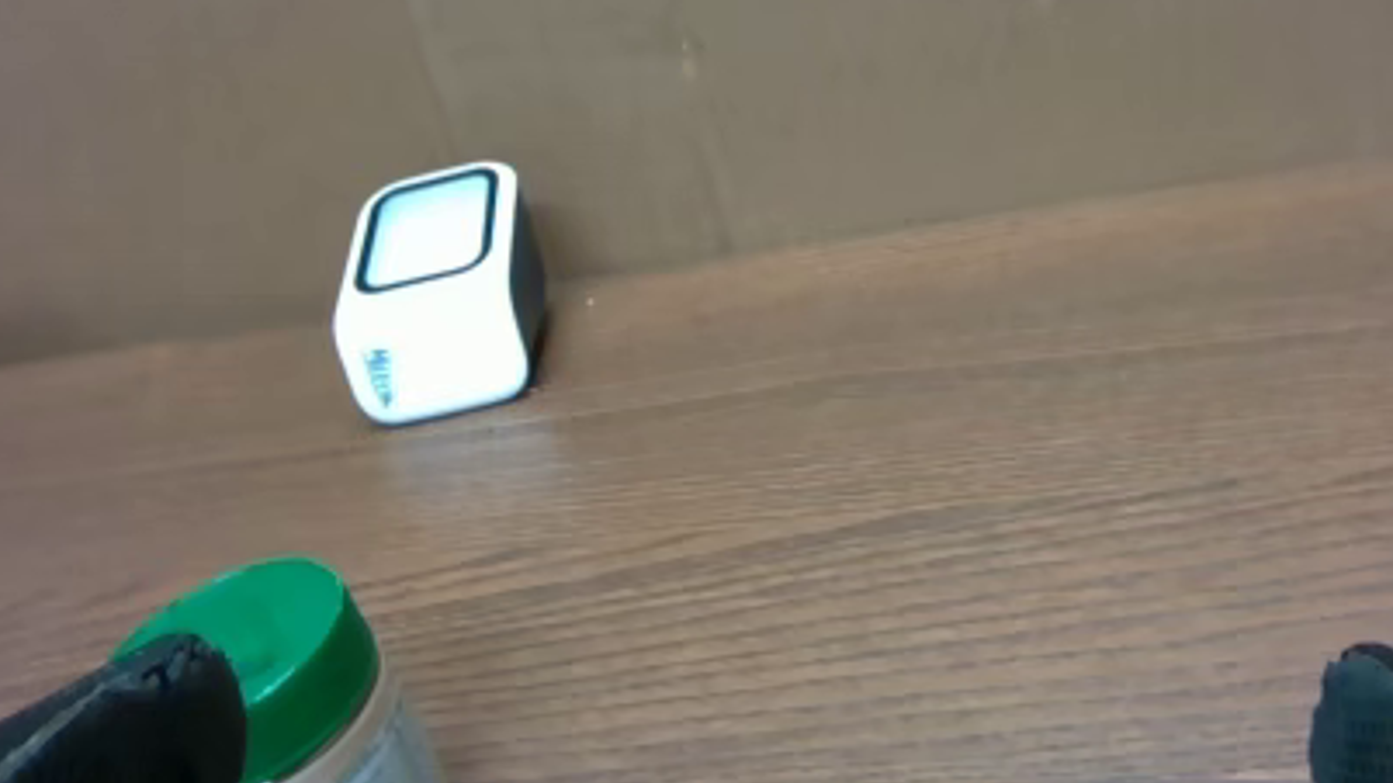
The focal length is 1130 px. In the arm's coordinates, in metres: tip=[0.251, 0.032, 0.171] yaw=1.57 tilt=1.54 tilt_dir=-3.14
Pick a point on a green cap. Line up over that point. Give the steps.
Green cap: at (275, 614)
Where the gripper would land: below the picture
Offset right in the picture ≈ -0.161 m
Offset up in the picture ≈ 0.154 m
Picture right, in the arm's axes = (cos(yaw), sin(yaw)) = (cos(1.57), sin(1.57)) = (0.001, 1.000)
Picture up, in the arm's axes = (-sin(yaw), cos(yaw)) = (-1.000, 0.001)
Move = offset right × picture right + offset up × picture up = -0.161 × (0.001, 1.000) + 0.154 × (-1.000, 0.001) = (-0.154, -0.161) m
Goal = tip + move = (0.251, 0.032) + (-0.154, -0.161) = (0.097, -0.129) m
Length of the move = √((-0.154)² + (-0.161)²) = 0.223 m
Lined up to begin with (within 0.02 m)? 0.223 ≥ 0.02, so no
